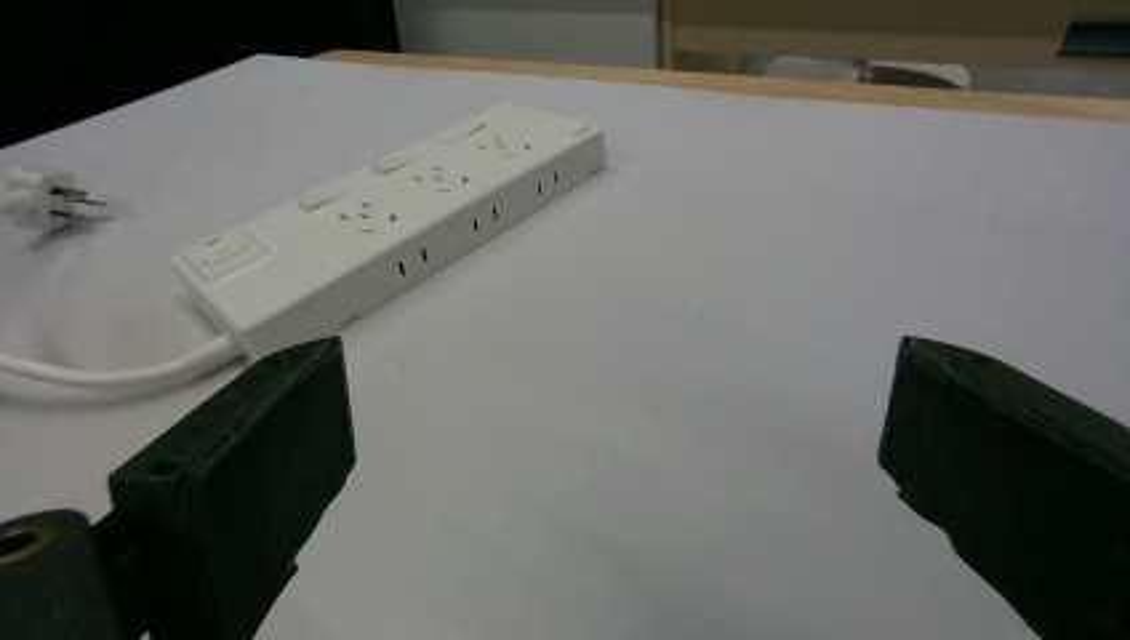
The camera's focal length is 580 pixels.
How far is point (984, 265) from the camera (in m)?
0.232
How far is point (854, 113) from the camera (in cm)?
36.0
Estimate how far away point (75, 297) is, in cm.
29.3
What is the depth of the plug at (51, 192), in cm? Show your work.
True span ≈ 3.4 cm
Endpoints: (51, 169), (51, 228)
Apparent span = 228 - 169 = 59 px
Depth = focal length * true span / apparent span = 580 * 3.4 / 59 = 33.4 cm
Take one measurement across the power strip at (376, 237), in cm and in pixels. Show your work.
True span ≈ 21.1 cm
Endpoints: (209, 315), (601, 133)
Apparent span = sqrt((601 - 209)^2 + (315 - 133)^2) = 432 px
